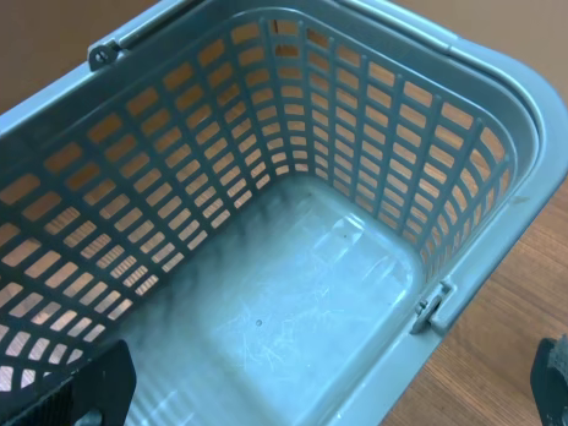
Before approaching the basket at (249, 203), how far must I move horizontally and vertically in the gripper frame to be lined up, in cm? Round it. You'd move 11 cm left and 13 cm down.
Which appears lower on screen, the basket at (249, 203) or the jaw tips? In the picture, the jaw tips appear lower than the basket at (249, 203).
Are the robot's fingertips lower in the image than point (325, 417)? No.
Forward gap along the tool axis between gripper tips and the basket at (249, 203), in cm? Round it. About 38 cm along the axis.
